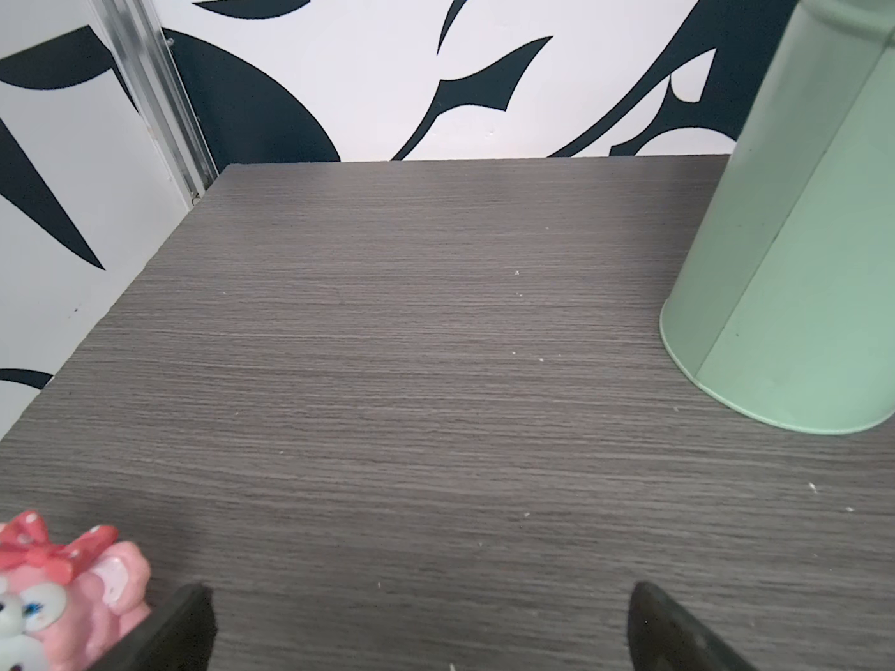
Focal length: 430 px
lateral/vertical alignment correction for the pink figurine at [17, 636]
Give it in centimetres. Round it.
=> 11cm left, then 3cm down.
